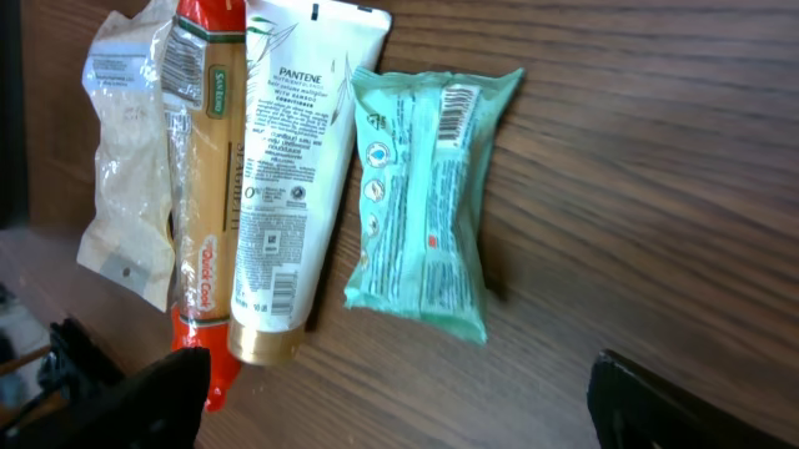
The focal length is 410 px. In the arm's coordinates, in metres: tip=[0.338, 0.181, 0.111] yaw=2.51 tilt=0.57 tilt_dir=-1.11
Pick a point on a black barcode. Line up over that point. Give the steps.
Black barcode: at (284, 292)
Going straight down, the gripper lands at: (519, 256)
Error right in the picture ≈ -0.126 m
Error up in the picture ≈ -0.031 m
Picture right, in the arm's axes = (cos(yaw), sin(yaw)) = (cos(2.51), sin(2.51)) = (-0.807, 0.590)
Picture up, in the arm's axes = (-sin(yaw), cos(yaw)) = (-0.590, -0.807)
Move = error right × picture right + error up × picture up = -0.126 × (-0.807, 0.590) + (-0.031) × (-0.590, -0.807) = (0.120, -0.049) m
Target = tip + move = (0.338, 0.181) + (0.120, -0.049) = (0.458, 0.132) m
Length of the move = √(0.120² + (-0.049)²) = 0.130 m
Already lined up (within 0.02 m)? 0.130 ≥ 0.02, so no
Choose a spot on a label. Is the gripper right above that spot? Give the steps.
Label: at (120, 66)
Going straight down, the gripper lands at: (519, 256)
Error right in the picture ≈ -0.294 m
Error up in the picture ≈ 0.113 m
Picture right, in the arm's axes = (cos(yaw), sin(yaw)) = (cos(2.51), sin(2.51)) = (-0.807, 0.590)
Picture up, in the arm's axes = (-sin(yaw), cos(yaw)) = (-0.590, -0.807)
Move = error right × picture right + error up × picture up = -0.294 × (-0.807, 0.590) + 0.113 × (-0.590, -0.807) = (0.171, -0.265) m
Target = tip + move = (0.338, 0.181) + (0.171, -0.265) = (0.509, -0.084) m
Length of the move = √(0.171² + (-0.265)²) = 0.315 m
Lined up (within 0.02 m)? 0.315 ≥ 0.02, so no
